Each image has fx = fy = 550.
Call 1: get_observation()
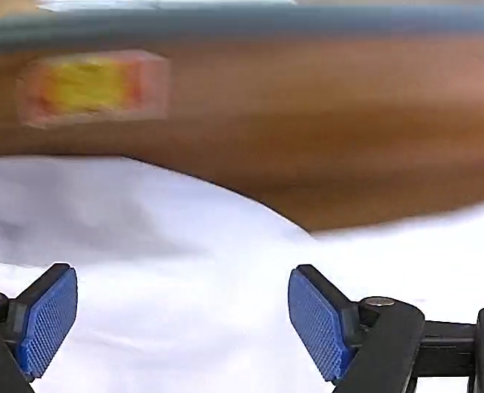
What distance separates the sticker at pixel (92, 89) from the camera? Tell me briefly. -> 27.0 cm or so.
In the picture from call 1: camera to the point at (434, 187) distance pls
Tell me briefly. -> Estimated at 39.9 cm.
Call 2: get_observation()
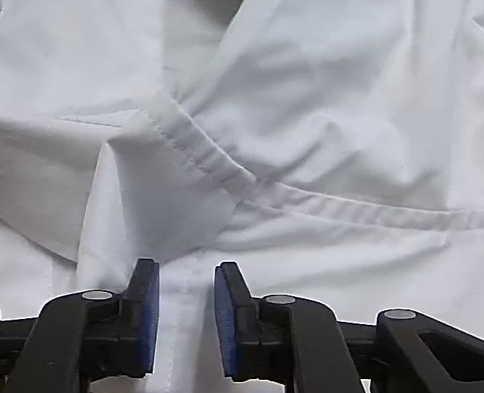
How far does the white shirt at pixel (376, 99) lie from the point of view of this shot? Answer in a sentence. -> The camera is 18.5 cm from the white shirt at pixel (376, 99).
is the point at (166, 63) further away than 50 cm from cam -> No.
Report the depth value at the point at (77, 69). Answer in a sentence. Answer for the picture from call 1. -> It's 25.8 cm away.
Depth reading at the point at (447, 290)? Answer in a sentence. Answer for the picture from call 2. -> The point at (447, 290) sits about 18.2 cm away.
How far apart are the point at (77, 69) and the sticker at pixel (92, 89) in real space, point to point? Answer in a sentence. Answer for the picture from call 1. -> It's about 1.5 cm.
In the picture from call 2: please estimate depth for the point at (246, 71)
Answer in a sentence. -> I'd say 14.1 cm.
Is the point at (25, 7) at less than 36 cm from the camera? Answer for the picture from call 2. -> Yes.
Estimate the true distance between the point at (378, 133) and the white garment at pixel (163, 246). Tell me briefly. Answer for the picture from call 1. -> Looks like 15.6 cm.
